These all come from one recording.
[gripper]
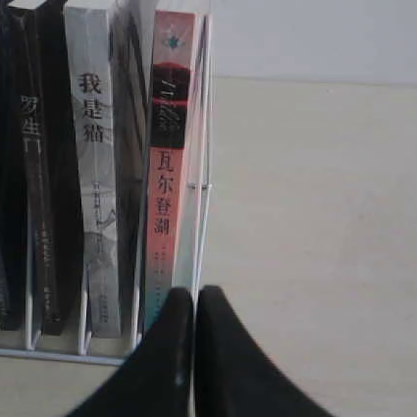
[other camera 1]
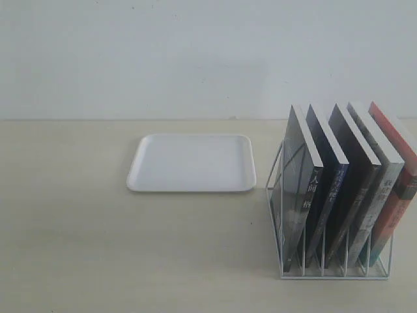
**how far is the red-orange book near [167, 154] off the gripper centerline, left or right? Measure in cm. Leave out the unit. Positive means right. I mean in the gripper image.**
-1.3

